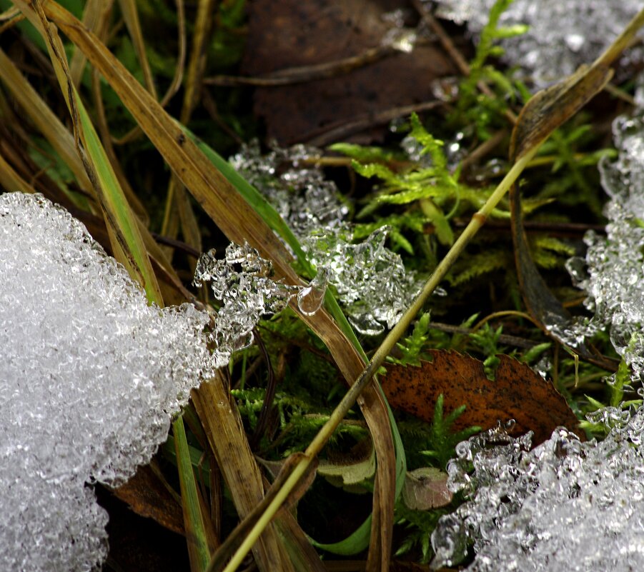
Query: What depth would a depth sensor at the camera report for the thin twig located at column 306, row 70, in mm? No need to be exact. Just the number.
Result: 156
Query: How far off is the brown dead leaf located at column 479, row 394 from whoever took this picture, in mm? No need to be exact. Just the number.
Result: 114
